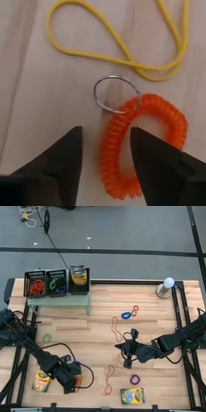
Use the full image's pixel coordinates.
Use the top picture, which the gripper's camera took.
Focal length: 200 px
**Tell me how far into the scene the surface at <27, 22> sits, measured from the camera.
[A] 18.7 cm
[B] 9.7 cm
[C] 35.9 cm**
[B] 9.7 cm

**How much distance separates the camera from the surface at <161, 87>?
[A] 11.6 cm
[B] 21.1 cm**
[A] 11.6 cm

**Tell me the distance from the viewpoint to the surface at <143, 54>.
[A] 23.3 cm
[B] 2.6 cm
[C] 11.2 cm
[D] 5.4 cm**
[C] 11.2 cm

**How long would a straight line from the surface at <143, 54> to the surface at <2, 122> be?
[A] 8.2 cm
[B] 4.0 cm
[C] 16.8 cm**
[A] 8.2 cm

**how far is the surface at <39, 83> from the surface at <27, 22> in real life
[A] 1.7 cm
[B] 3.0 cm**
[B] 3.0 cm

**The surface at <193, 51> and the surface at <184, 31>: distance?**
1.3 cm

